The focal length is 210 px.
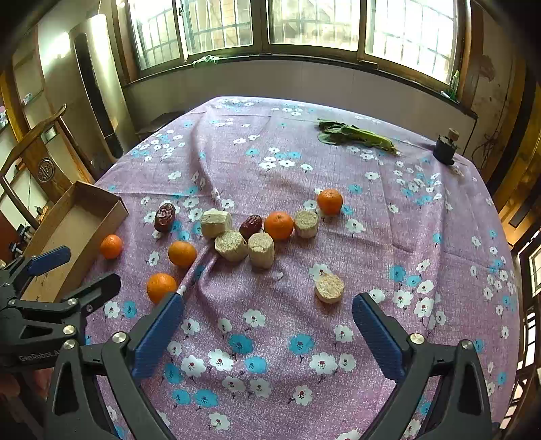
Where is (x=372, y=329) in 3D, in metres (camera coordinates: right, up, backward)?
(0.050, -0.045, -0.082)

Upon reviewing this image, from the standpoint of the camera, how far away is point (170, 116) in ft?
4.304

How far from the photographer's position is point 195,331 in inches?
7.25

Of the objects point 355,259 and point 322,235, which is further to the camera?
point 322,235

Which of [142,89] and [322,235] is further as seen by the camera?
[142,89]

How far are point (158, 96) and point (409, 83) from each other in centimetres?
181.9

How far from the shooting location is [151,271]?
22.7 cm

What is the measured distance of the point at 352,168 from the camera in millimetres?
331

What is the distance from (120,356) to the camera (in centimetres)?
5.2

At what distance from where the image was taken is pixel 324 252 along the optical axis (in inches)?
9.12

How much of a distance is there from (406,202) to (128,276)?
42.0 centimetres

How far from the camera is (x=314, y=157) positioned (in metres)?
0.351

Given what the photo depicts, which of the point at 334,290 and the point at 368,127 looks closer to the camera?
the point at 334,290

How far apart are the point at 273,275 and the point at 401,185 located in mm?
275

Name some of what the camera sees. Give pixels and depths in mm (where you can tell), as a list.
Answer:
- smaller date (251,226): 238 mm
- small dark jar (445,150)

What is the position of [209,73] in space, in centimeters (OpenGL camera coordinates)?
(-39.5, 108.1, -105.7)

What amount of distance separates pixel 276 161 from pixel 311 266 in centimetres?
20.5

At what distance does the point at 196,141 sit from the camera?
0.367 meters
